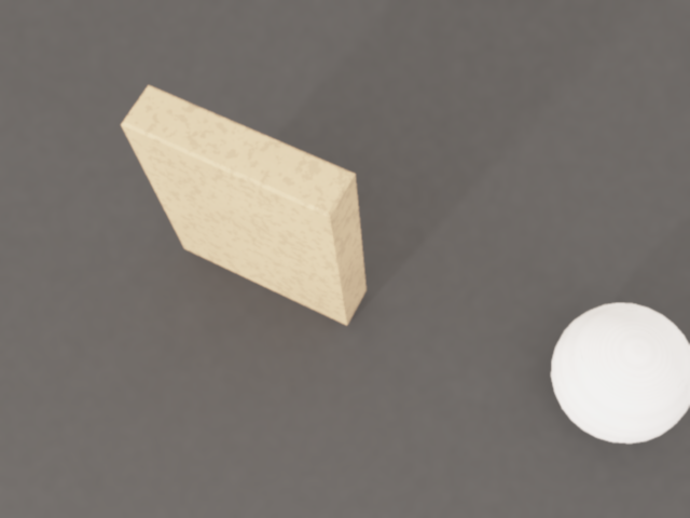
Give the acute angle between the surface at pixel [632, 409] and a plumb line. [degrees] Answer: approx. 41°
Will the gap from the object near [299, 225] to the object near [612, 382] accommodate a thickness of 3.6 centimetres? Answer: yep
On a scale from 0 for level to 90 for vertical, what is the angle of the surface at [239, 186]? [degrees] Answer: approx. 90°
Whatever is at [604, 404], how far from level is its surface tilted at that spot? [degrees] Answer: approx. 50°
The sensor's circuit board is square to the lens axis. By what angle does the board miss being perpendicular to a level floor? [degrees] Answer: approx. 66°
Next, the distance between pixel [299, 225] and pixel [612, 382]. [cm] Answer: approx. 9.4 centimetres
